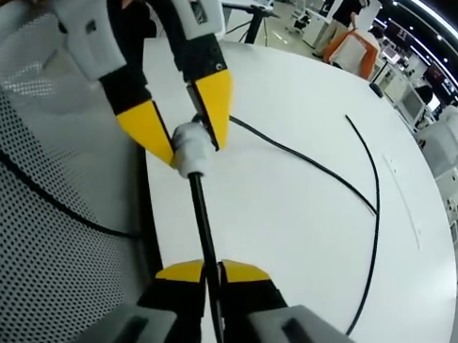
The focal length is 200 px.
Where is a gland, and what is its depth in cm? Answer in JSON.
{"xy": [189, 149], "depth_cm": 10.7}
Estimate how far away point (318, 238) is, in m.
0.24
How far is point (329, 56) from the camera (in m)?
2.02
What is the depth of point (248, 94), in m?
0.36
